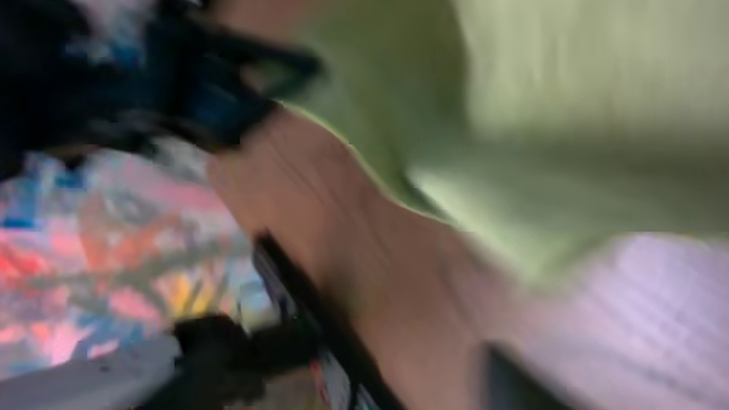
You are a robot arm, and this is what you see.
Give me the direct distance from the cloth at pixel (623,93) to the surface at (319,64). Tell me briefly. About 16.7 centimeters.
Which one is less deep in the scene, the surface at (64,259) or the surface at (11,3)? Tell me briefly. The surface at (11,3) is nearer.
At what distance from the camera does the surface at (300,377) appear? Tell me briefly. It's roughly 48.3 centimeters from the lens.
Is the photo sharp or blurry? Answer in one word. Blurry
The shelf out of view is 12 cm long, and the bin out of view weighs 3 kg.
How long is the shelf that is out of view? The shelf is 12 cm long.
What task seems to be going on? A robot or hand-held gripper seems to be handling a green cloth.
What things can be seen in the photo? A green cloth, a brown wood-like surface, a multicoloured patterned area, a pale striped area and dark gripper parts are in view.
